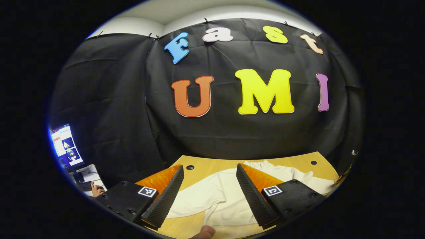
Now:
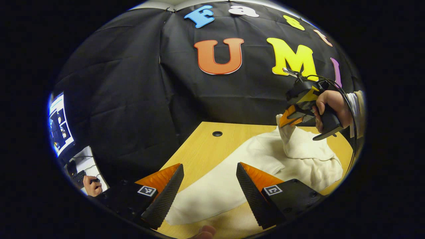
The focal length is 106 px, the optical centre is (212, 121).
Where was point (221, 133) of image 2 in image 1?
[193, 167]
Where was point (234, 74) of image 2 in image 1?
[205, 116]
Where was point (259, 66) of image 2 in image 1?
[226, 107]
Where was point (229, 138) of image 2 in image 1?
[199, 171]
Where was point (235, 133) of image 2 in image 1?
[205, 168]
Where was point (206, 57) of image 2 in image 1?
[180, 100]
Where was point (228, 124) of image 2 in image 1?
[202, 159]
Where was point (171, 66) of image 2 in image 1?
[155, 107]
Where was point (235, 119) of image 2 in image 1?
[208, 155]
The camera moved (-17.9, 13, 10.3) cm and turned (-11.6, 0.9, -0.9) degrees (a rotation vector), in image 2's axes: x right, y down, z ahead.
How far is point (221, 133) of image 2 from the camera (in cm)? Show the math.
Match in image 1: (193, 167)
Lens distortion: too large to triangulate
Depth by eye ≈ 54.8 cm
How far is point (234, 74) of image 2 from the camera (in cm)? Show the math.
Match in image 1: (205, 116)
Lens distortion: too large to triangulate
Depth by eye ≈ 52.4 cm
